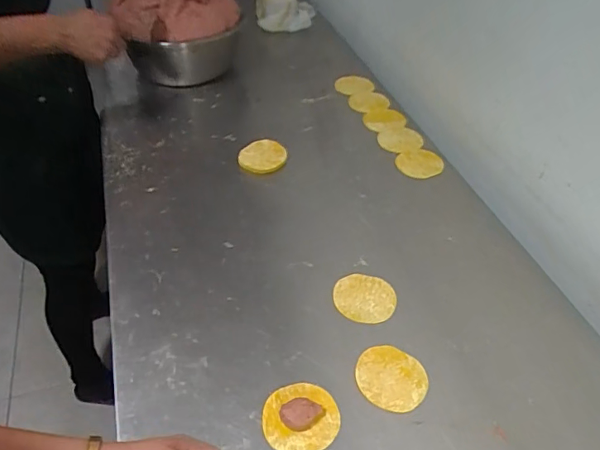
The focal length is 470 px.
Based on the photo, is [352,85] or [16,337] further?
[16,337]

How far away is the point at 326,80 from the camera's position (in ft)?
3.320

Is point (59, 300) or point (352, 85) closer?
point (352, 85)

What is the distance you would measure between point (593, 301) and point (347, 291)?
1.192 ft

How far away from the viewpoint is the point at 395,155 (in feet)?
2.836

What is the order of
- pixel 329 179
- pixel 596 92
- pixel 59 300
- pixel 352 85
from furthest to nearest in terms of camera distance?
pixel 59 300, pixel 352 85, pixel 329 179, pixel 596 92

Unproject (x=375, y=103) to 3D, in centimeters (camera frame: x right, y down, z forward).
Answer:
(15.2, -24.4, 95.3)

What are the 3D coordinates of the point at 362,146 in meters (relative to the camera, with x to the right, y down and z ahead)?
(0.118, -0.149, 0.891)

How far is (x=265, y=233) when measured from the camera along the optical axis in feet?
2.406

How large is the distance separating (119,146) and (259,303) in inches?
16.72

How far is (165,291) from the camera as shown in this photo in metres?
0.644

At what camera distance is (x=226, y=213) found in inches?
30.30

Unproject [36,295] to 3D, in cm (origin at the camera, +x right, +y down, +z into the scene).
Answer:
(-90.9, 24.4, 163.2)

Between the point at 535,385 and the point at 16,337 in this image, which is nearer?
the point at 535,385

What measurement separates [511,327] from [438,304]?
0.103 meters

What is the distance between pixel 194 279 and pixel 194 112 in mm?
441

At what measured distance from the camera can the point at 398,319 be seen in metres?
0.624

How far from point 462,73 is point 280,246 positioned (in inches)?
26.65

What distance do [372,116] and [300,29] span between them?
43.8 centimetres

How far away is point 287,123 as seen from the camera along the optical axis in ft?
3.127

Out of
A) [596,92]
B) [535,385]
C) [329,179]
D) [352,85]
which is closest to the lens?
[535,385]

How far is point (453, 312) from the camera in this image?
634mm

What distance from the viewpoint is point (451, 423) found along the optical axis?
53.1 cm
